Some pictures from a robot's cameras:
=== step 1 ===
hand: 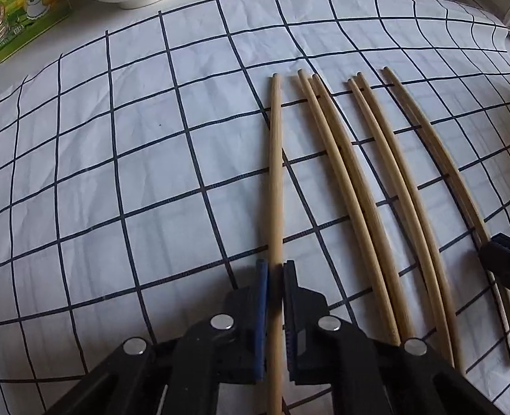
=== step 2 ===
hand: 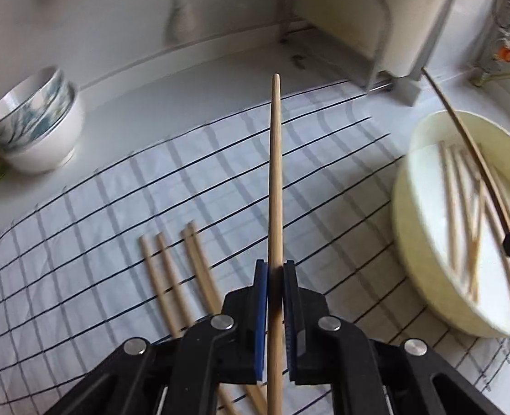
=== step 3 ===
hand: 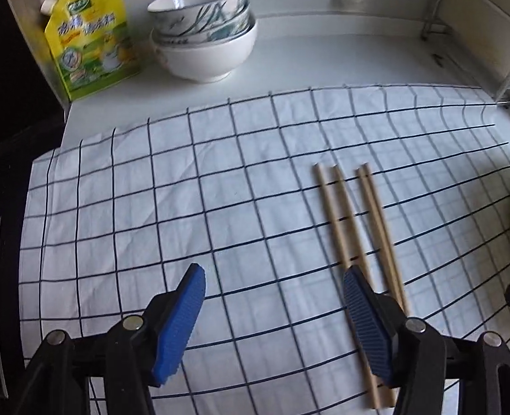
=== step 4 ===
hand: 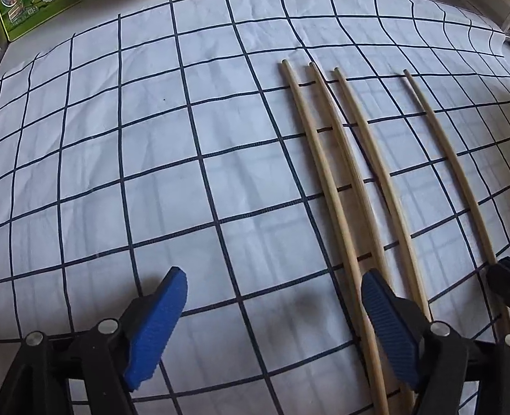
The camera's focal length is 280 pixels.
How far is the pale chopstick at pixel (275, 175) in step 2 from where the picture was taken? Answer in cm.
15 centimetres.
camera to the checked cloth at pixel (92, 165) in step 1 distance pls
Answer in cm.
15 centimetres.
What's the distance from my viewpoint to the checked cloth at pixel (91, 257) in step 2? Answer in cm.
26 centimetres.
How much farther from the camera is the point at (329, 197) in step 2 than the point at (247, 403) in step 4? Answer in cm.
19 centimetres.
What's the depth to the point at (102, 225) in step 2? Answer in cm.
27 centimetres.
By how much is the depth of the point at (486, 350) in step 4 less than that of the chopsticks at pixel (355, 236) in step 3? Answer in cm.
18 centimetres.
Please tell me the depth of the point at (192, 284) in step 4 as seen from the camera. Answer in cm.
13 centimetres.
